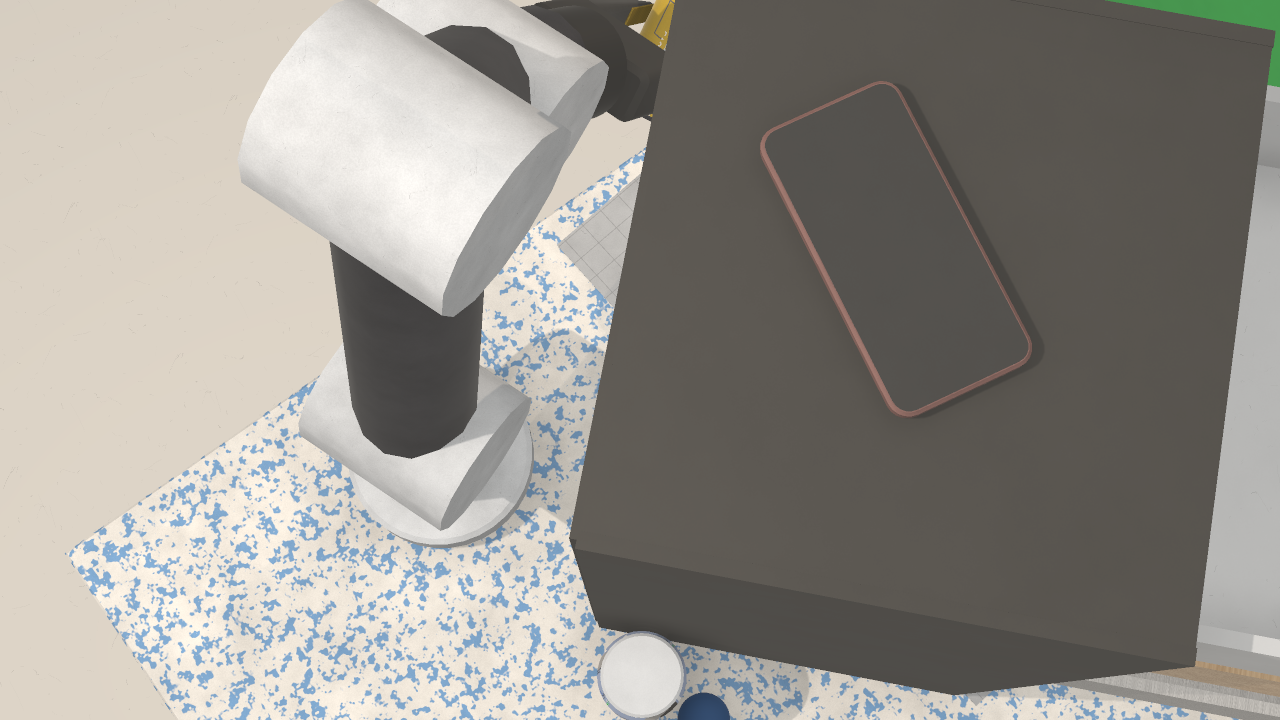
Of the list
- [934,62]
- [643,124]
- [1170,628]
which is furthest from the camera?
[643,124]

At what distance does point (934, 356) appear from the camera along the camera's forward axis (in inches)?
32.61

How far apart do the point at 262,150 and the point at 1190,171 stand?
0.43 metres

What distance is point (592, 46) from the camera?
44.68 inches

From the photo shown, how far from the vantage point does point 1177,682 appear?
1286 mm

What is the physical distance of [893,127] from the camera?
2.788 ft

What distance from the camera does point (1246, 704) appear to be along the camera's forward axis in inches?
47.10

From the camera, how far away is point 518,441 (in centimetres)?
141.8

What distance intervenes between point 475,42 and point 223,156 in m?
1.49

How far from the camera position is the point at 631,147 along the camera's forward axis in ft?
7.88

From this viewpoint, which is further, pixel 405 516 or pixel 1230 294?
pixel 405 516

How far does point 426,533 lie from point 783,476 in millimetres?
627

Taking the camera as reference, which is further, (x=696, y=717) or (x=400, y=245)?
(x=696, y=717)

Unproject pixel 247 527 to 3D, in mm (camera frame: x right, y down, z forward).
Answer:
(-308, 132, 1439)

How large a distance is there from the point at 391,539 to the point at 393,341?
458 millimetres

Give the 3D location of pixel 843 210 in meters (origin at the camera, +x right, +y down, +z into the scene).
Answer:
(0.094, -0.069, 0.842)

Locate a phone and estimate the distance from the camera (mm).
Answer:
(895, 249), 838 mm

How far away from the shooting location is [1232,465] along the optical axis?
94.7 cm
